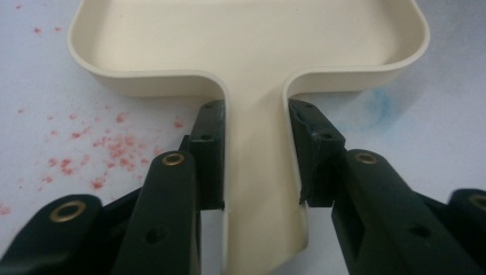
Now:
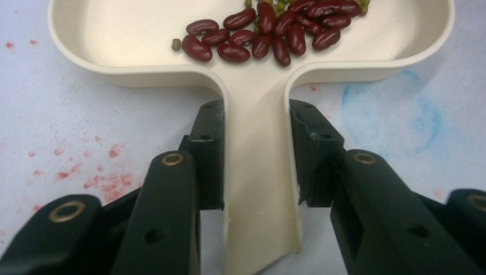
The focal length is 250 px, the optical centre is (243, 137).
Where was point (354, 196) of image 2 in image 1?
on the gripper
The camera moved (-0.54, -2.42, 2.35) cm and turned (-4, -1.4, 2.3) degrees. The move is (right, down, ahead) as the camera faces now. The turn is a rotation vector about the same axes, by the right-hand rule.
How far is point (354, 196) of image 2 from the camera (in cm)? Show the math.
Same point in image 1: it moves with the camera, so can't triangulate
Estimated depth ≈ 5.8 cm
